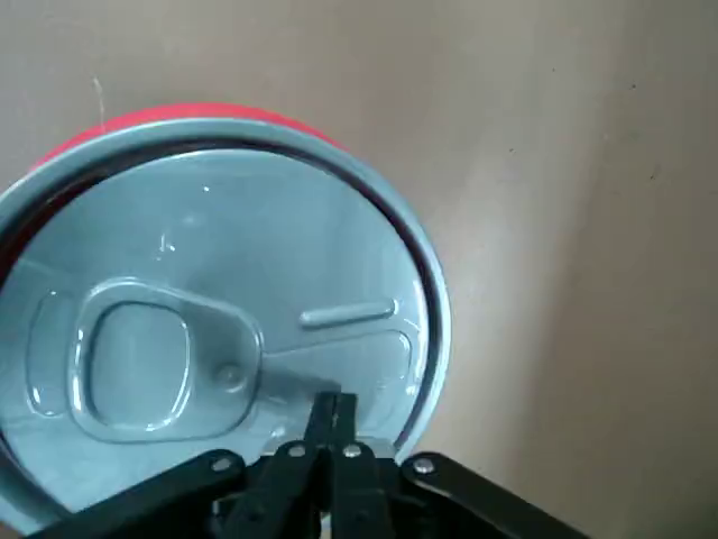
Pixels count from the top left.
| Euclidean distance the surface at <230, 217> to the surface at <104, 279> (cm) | 4.5 |
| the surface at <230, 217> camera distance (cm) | 14.3 |
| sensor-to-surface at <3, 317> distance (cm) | 13.2 |
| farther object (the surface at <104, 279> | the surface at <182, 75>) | surface at <182, 75> |
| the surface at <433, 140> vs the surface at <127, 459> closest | surface at <127, 459> |
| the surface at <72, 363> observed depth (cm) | 14.1 |
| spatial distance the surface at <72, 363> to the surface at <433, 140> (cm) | 31.2 |
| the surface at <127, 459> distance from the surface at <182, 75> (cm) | 25.3 |
